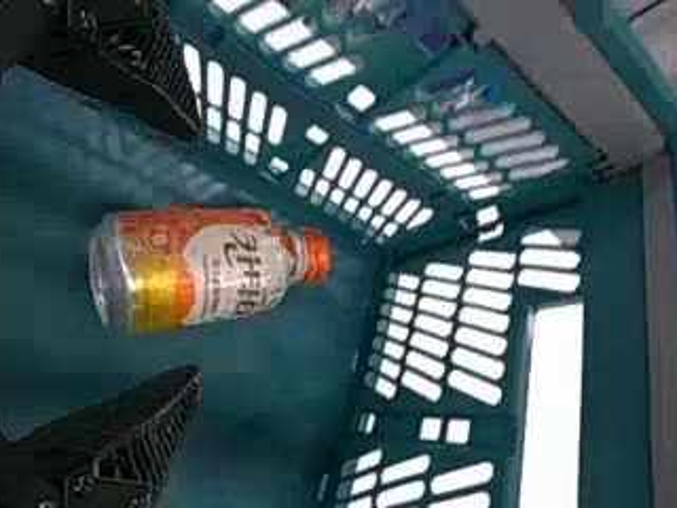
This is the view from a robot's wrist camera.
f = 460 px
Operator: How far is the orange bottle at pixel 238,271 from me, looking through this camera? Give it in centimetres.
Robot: 25.3
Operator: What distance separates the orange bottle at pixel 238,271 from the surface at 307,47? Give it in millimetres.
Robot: 120
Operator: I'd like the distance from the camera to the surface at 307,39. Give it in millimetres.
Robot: 219
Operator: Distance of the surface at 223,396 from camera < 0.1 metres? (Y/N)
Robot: N
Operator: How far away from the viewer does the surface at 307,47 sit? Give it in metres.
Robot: 0.223
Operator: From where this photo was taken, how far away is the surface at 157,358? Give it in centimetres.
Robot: 28.6
